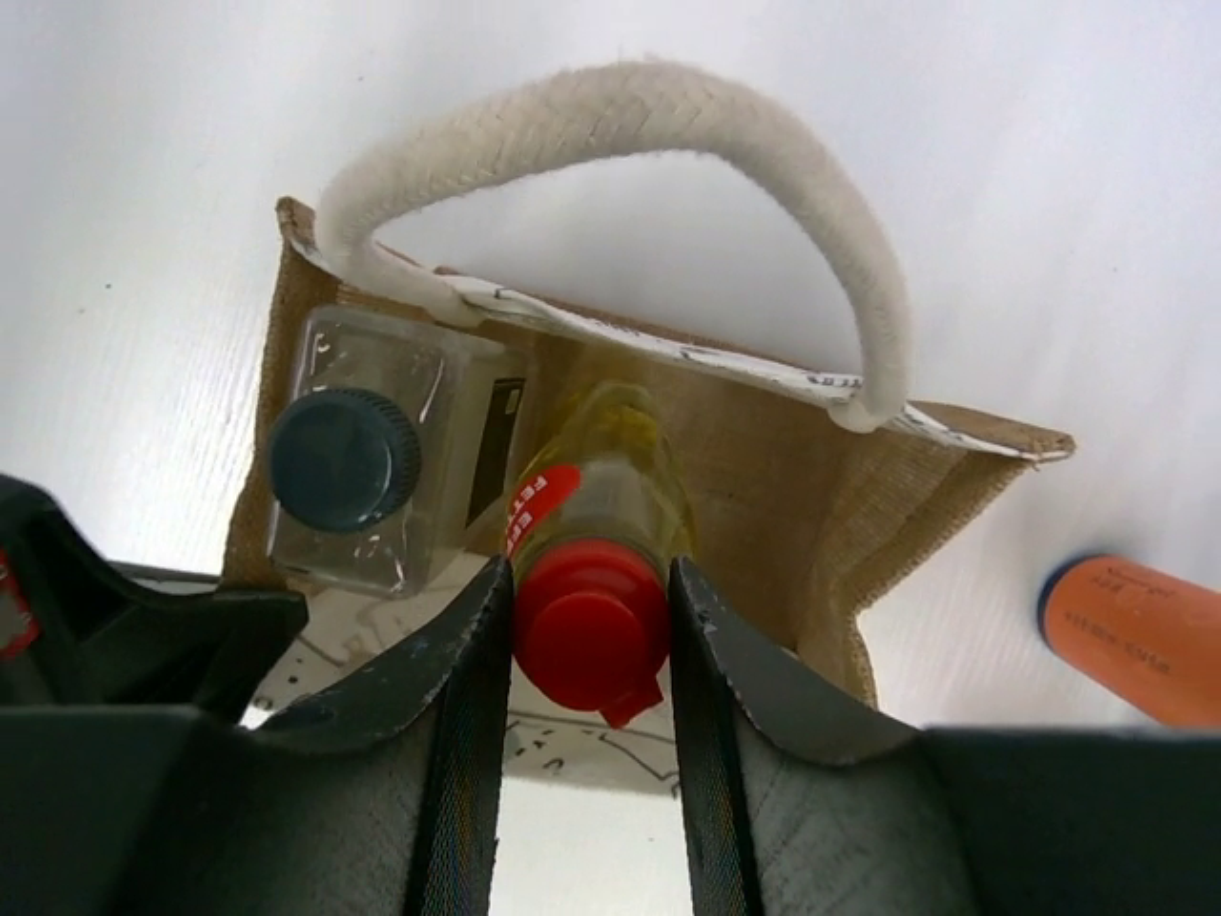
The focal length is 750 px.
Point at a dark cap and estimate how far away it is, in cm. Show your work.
Position in the image: (340, 447)
Edges: (268, 460), (420, 460)
Size in pixels = 420 - 268 = 152 px
Actual size ≈ 3.6 cm
Distance = focal length × actual size / size in pixels = 750 × 3.6 / 152 = 17.8 cm
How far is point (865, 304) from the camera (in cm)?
13.2
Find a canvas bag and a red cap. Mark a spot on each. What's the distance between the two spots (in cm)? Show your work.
Canvas bag: at (807, 510), depth ≈ 35.3 cm
Red cap: at (592, 611), depth ≈ 13.4 cm
Gap in the image plane ≈ 9.7 cm
Depth gap = 35.3 - 13.4 = 21.9 cm
Distance = √(gap in the image plane² + depth gap²) = √(9.7² + 21.9²) = 24.0 cm
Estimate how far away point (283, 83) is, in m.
0.34
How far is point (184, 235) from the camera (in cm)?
34.9
